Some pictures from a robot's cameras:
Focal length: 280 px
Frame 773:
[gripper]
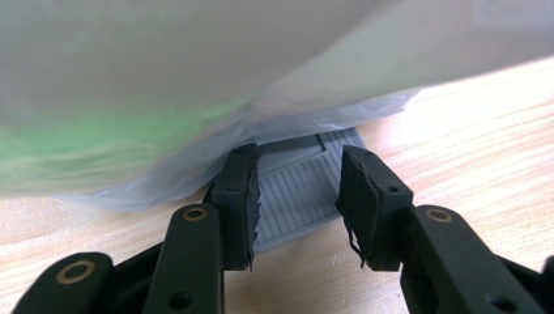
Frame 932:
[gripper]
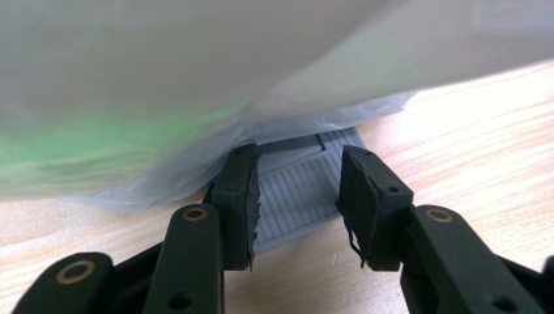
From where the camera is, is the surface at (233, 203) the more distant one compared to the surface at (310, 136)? no
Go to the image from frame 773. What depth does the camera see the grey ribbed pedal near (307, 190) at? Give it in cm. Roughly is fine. 11
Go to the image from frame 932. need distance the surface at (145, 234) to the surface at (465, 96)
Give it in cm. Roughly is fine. 17
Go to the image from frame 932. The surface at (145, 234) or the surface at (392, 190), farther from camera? surface at (145, 234)
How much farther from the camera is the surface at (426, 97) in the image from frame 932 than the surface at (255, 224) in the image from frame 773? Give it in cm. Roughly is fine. 6
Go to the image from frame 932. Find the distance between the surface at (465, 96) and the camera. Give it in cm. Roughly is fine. 15
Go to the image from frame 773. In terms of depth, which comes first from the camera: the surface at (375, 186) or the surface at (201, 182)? surface at (375, 186)
